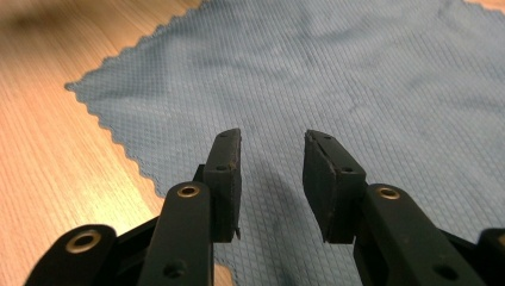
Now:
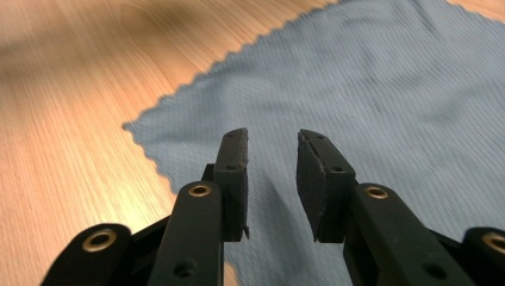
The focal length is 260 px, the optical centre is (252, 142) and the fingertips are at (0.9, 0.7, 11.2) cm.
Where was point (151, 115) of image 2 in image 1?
[95, 75]
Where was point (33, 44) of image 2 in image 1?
out of view
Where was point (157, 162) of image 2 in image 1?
[100, 117]
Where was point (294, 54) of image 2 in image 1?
[236, 16]
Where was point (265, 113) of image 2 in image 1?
[205, 69]
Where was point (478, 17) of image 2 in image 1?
out of view
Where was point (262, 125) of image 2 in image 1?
[204, 79]
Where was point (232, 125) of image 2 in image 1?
[173, 80]
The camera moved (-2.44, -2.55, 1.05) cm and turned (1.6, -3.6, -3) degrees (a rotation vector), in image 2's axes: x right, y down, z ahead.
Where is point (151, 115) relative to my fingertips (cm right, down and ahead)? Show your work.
In image 1: (95, 75)
Lens distortion: small
Corrected for the turn = (95, 75) rotated by (-1.6, 3.6, 3) degrees = (121, 77)
Shift in y = 77 - 115 = -38 px
Pixels from centre = 77 - 142 = -65 px
Depth = (focal length · move down - pixels from centre · move ahead) / shift = (260 · (-2.55) - (-65) · 1.05) / (-38) = (-663 - (-68.25)) / (-38) = -594.75 / (-38) = 15.7 cm
Right of the camera = (x - centre x) · depth / focal length = (151 - 252) · 15.7 / 260 = -6.1 cm
Down from the camera = (y - centre y) · depth / focal length = (115 - 142) · 15.7 / 260 = -1.6 cm
Offset = (right, down, depth) - fingertips = (-6.1, -1.6, 15.7) - (0.9, 0.7, 11.2) = (-7.0, -2.3, 4.5) cm
Between the fingers? no
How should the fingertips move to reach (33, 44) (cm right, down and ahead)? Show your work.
In image 1: out of view, so can't triangulate
Estimated depth ≈ 20.3 cm
Right of the camera = (x - centre x) · depth / focal length = (33 - 252) · 20.3 / 260 = -17.1 cm
Down from the camera = (y - centre y) · depth / focal length = (44 - 142) · 20.3 / 260 = -7.7 cm
Offset = (right, down, depth) - fingertips = (-17.1, -7.7, 20.3) - (0.9, 0.7, 11.2) = (-18.0, -8.4, 9.1) cm
Between the fingers? no
